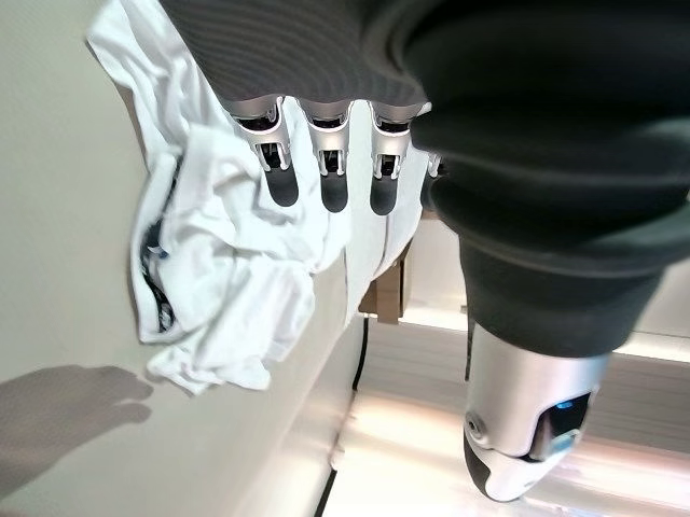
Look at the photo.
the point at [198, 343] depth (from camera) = 29.7 cm
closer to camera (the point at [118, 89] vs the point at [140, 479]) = the point at [118, 89]
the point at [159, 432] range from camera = 29.3 cm
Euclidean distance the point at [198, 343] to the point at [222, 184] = 13.9 cm
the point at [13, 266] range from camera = 18.7 cm
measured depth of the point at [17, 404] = 20.9 cm
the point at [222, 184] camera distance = 26.5 cm
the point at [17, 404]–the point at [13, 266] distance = 9.1 cm
